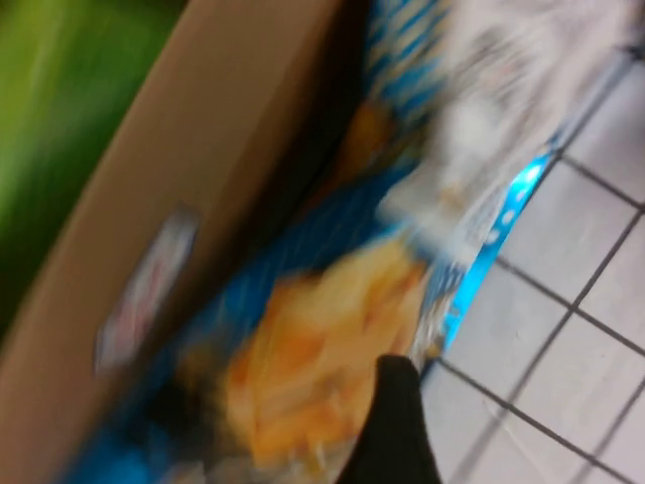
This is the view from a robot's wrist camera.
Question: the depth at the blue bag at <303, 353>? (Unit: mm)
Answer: around 172 millimeters

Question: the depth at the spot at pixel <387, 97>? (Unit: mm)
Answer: around 177 millimeters

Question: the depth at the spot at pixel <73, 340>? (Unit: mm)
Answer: around 151 millimeters

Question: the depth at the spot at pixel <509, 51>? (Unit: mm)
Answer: around 167 millimeters

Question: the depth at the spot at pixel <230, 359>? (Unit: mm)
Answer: around 173 millimeters

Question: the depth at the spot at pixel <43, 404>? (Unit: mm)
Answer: around 154 millimeters

